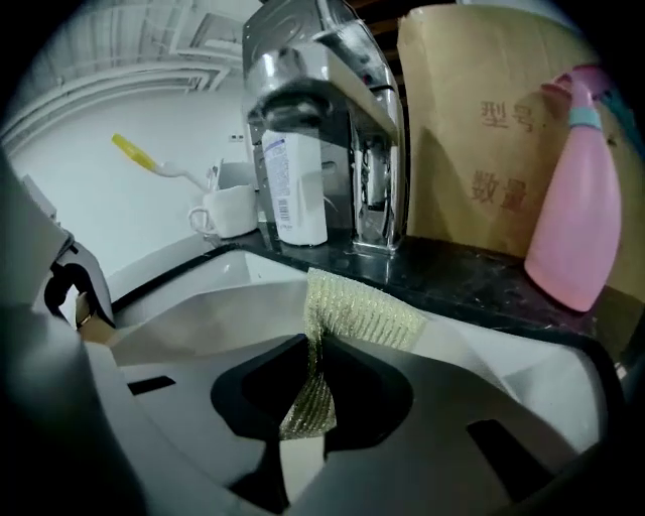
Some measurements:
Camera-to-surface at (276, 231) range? Approximately 10.5 inches.
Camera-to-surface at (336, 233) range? Approximately 8.3 inches.
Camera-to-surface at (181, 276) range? Approximately 7.3 inches.
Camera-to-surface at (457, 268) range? Approximately 4.1 inches.
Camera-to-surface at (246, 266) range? Approximately 10.2 inches.
